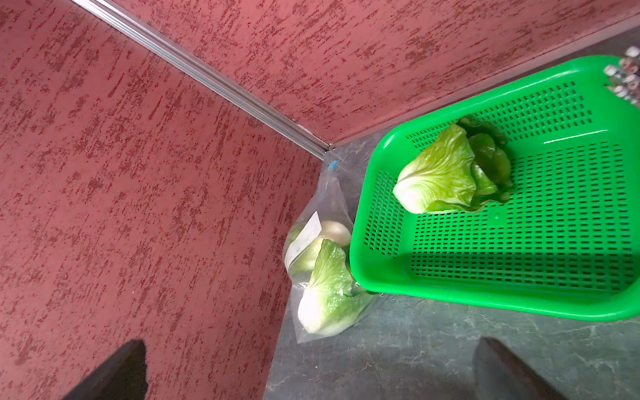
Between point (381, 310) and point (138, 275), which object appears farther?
point (138, 275)

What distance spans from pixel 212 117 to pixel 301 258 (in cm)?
40.5

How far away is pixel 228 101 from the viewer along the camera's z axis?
0.852m

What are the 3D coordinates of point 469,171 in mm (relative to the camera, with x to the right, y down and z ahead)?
(190, -36, 444)

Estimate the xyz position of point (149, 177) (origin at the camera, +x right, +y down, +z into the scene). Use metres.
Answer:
(-0.371, -0.047, 0.715)

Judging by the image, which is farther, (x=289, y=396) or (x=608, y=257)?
(x=289, y=396)

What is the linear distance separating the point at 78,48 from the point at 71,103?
114 mm

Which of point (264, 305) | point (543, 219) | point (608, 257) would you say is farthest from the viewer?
point (264, 305)

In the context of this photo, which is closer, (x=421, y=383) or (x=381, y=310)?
(x=421, y=383)

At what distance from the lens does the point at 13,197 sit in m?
0.575

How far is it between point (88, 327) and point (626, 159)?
2.794 ft

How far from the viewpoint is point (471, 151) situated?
44.7 centimetres

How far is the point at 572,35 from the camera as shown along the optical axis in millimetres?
518

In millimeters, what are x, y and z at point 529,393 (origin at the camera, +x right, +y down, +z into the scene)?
(45, 39, 80)

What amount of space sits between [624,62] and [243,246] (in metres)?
0.736

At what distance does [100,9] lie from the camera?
0.668 metres

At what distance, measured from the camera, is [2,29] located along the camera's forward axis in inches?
22.95

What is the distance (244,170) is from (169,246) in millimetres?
249

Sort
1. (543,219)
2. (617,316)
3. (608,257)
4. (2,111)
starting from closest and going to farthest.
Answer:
(617,316) < (608,257) < (543,219) < (2,111)

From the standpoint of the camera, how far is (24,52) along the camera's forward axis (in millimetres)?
601

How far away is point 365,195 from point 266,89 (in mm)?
401

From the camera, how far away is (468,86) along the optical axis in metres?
0.656

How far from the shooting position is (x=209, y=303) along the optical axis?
30.23 inches
